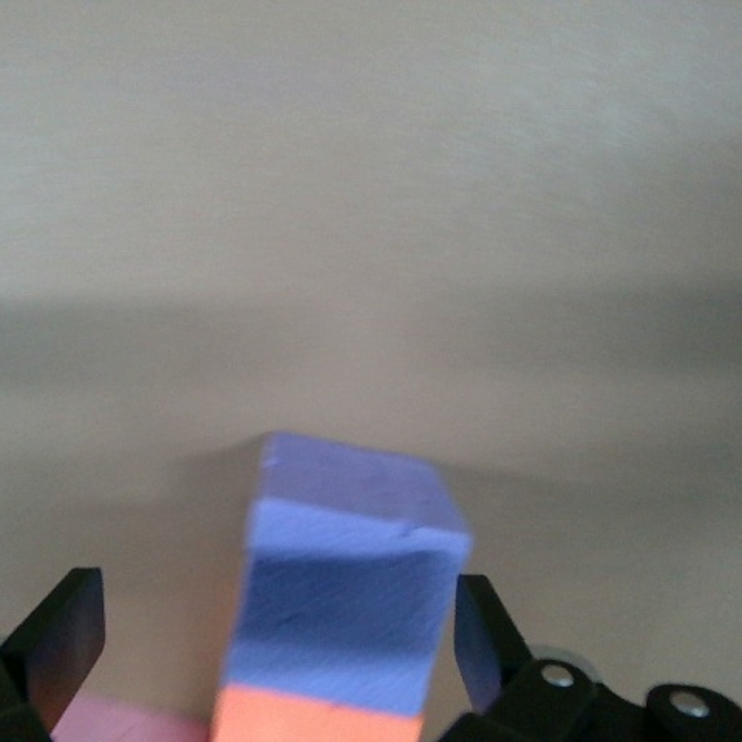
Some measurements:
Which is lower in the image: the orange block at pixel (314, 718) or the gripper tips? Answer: the orange block at pixel (314, 718)
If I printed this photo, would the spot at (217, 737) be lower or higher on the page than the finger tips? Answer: lower
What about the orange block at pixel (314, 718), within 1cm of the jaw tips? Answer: no
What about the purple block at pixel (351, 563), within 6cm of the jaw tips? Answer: yes
